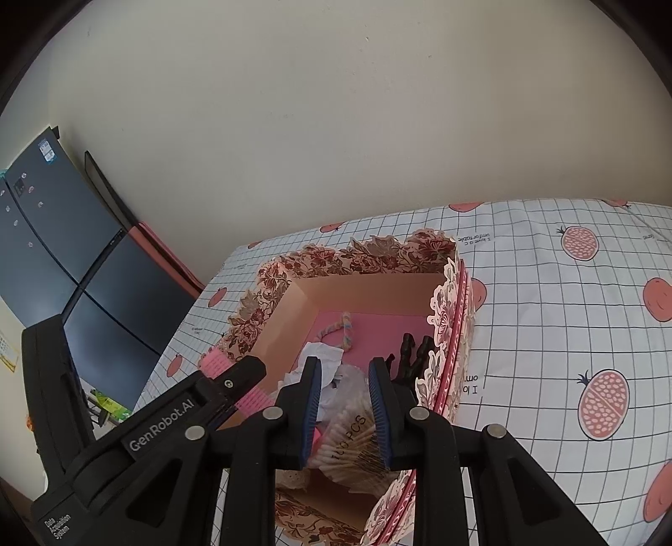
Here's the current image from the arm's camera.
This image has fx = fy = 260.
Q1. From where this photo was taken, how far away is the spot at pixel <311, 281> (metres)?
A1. about 0.332 m

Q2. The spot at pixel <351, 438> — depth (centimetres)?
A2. about 16.2 cm

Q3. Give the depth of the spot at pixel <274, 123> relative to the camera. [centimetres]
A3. about 45.9 cm

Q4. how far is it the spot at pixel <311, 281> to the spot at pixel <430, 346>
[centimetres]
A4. about 16.9 cm

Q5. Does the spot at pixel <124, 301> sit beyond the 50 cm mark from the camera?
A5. yes

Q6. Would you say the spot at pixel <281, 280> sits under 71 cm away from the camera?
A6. yes

